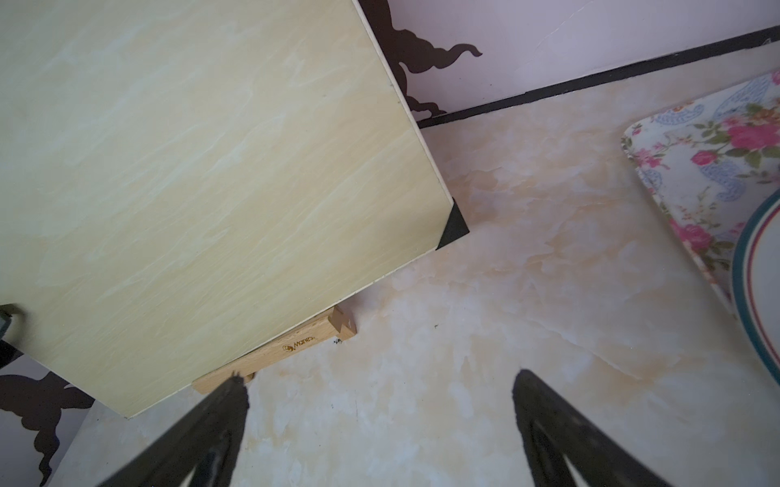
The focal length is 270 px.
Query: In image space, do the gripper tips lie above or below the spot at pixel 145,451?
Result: Above.
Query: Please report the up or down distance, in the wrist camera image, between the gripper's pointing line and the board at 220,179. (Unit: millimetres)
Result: Up: 29 mm.
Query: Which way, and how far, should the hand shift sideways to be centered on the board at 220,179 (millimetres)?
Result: Left: 124 mm.
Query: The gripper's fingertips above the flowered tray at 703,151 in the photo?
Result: No.
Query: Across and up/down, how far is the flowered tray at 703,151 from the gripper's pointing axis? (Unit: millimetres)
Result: Right: 257 mm; up: 46 mm.
